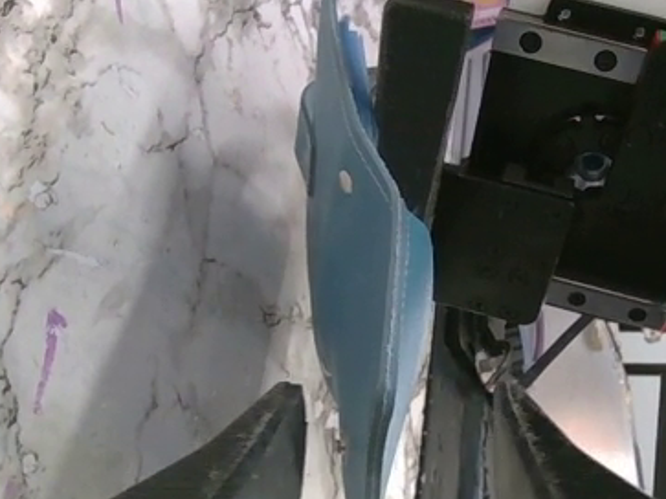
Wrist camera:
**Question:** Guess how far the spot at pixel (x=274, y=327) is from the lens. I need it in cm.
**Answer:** 29.1 centimetres

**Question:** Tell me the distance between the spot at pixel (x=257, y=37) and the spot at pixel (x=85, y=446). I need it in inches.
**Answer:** 8.1 inches

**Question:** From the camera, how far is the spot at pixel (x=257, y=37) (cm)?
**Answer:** 34.7 centimetres

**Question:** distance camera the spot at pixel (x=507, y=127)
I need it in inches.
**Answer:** 8.9 inches

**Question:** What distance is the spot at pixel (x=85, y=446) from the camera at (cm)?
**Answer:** 19.8 centimetres

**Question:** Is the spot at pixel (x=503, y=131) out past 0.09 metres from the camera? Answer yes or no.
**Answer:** yes

